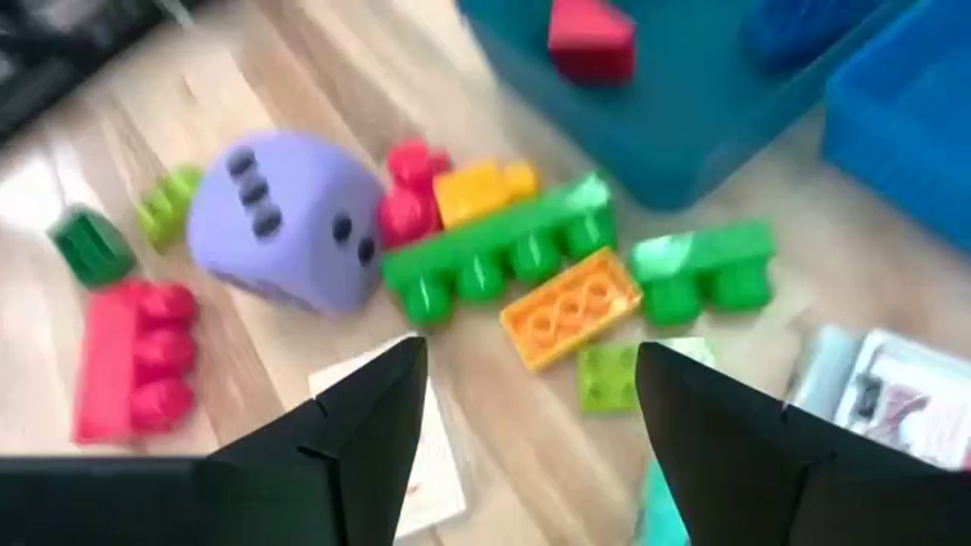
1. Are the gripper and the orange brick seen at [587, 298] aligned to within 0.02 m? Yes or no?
no
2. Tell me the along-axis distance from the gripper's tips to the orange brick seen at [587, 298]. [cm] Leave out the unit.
12.9
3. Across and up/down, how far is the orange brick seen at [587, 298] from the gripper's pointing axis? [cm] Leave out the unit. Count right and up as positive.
(3.9, -4.0)
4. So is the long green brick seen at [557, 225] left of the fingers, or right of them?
right
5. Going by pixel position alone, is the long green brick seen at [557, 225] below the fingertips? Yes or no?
no
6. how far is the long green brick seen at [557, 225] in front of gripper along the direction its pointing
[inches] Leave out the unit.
6.0
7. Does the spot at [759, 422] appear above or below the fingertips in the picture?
below
